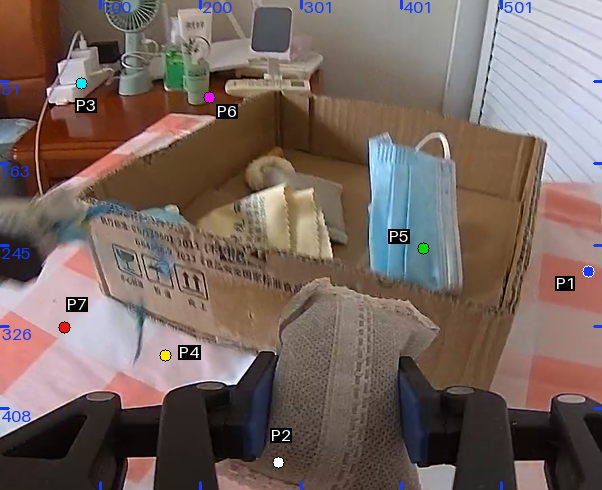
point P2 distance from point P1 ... 327 millimetres
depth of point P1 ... 349 millimetres
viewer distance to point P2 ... 118 millimetres
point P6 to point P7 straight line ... 583 millimetres
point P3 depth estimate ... 806 millimetres
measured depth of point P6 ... 810 millimetres
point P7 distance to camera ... 309 millimetres
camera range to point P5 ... 296 millimetres
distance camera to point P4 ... 291 millimetres
